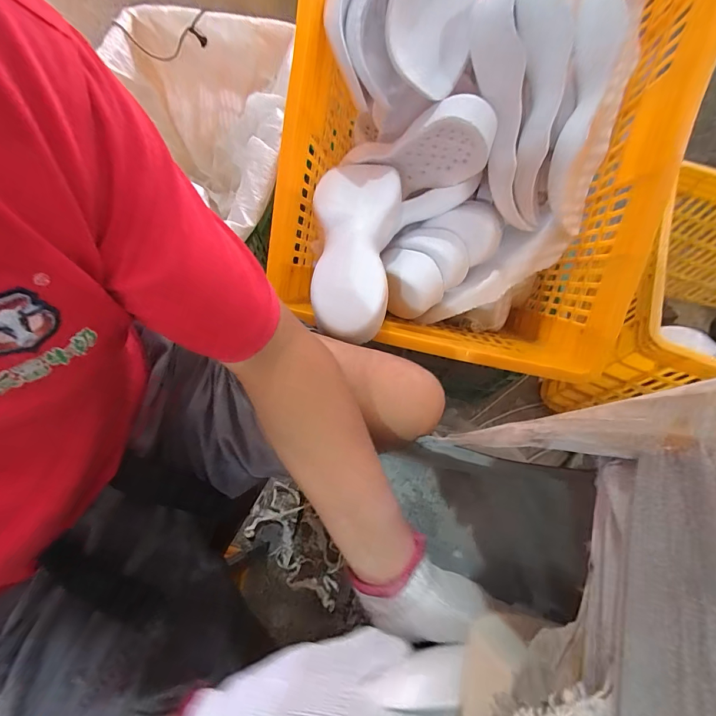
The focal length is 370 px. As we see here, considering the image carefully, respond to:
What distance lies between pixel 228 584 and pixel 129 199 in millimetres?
464

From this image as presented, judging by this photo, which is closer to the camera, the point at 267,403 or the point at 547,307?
the point at 267,403

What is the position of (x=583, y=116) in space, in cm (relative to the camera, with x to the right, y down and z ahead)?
(31.7, -33.8, 52.1)

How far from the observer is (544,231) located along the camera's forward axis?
0.603 meters

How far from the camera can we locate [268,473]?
0.430 meters

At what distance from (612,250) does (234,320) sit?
51.7 centimetres

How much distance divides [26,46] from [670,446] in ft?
0.950

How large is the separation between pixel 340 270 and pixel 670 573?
0.429m

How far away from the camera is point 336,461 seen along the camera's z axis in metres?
0.314

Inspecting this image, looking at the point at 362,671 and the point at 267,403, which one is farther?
the point at 267,403

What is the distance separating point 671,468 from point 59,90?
28.3 centimetres

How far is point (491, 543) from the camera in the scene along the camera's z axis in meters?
0.568

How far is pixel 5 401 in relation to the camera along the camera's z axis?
0.698 ft

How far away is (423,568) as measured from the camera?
0.292 metres

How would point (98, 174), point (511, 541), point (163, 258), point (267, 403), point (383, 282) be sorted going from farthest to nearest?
point (511, 541), point (383, 282), point (267, 403), point (163, 258), point (98, 174)

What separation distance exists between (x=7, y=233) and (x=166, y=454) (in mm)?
274

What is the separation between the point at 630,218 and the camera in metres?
0.496

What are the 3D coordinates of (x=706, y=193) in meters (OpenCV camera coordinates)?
(0.808, -0.382, 0.861)

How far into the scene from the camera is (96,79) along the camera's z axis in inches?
7.23

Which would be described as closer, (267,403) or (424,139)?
(267,403)

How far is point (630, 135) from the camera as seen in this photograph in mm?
550

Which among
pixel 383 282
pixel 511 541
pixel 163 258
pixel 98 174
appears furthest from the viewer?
pixel 511 541

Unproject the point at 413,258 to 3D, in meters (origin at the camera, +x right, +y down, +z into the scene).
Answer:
(0.085, -0.153, 0.571)
